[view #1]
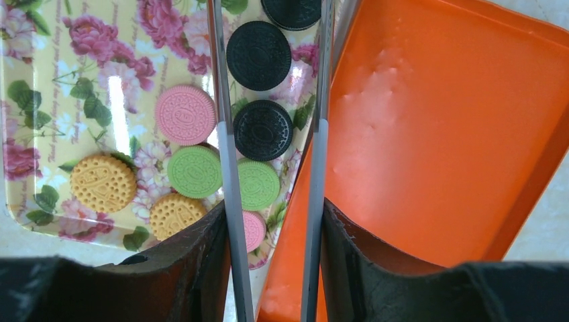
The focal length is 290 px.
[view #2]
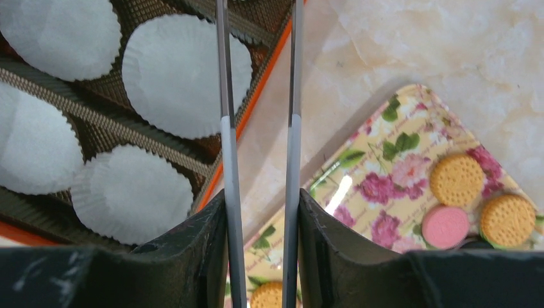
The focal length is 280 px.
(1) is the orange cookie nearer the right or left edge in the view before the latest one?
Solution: left
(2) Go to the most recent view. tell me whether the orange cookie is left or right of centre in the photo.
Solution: right
